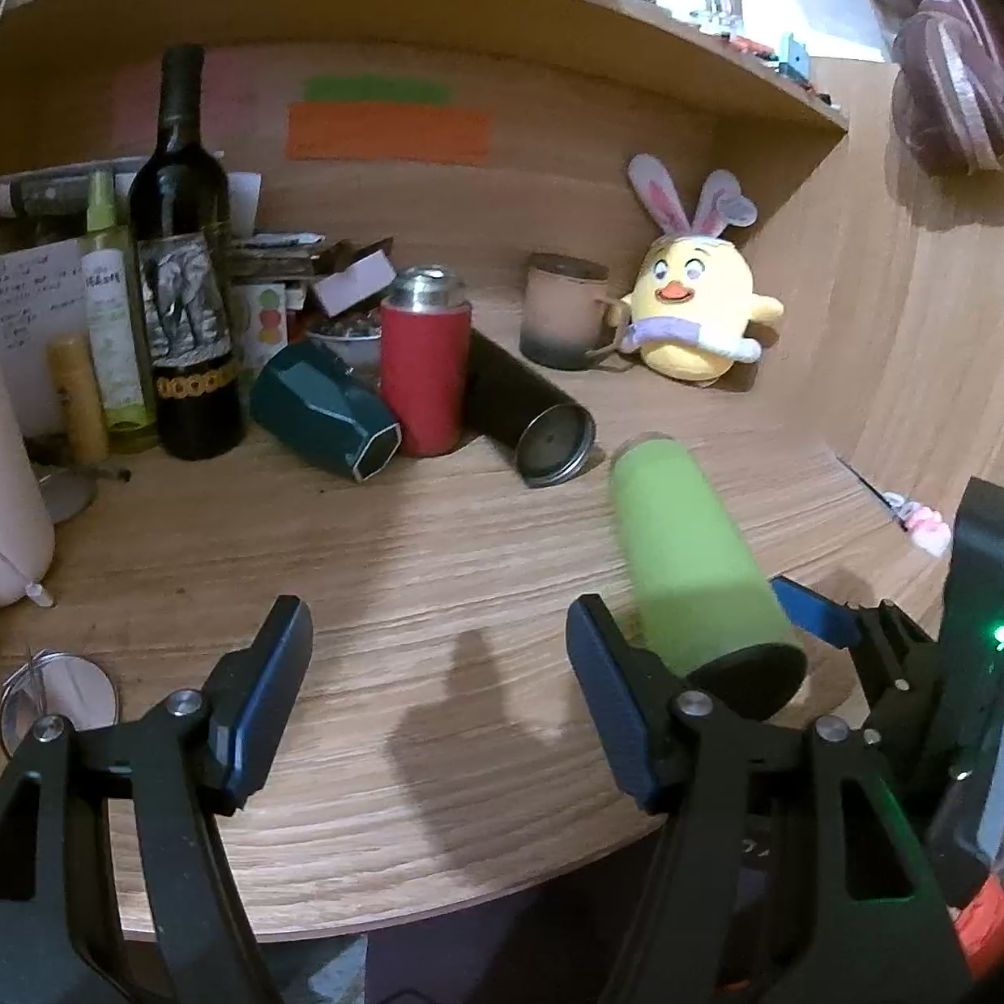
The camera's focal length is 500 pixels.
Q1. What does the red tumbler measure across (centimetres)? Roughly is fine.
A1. 6 cm.

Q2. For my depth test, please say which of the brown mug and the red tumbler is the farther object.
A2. The brown mug.

